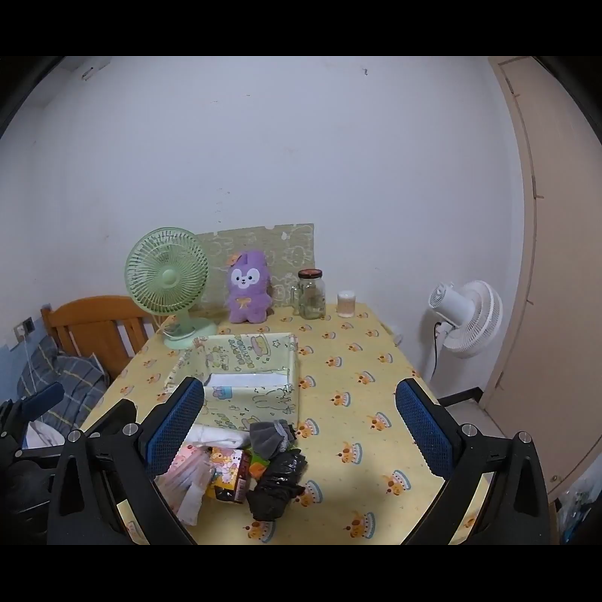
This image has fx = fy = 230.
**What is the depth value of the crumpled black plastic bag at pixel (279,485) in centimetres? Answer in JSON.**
{"answer_cm": 21.6}

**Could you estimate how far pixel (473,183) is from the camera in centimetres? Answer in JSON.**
{"answer_cm": 63.9}

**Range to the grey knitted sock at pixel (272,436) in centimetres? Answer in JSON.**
{"answer_cm": 26.5}

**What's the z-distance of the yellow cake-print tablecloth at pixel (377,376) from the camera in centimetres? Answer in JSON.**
{"answer_cm": 43.9}

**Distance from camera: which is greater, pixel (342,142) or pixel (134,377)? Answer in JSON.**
{"answer": "pixel (342,142)"}

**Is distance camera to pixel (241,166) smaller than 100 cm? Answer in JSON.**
{"answer": true}

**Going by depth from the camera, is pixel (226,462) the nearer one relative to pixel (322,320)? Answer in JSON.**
{"answer": true}

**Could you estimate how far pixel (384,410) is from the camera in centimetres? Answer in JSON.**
{"answer_cm": 35.3}

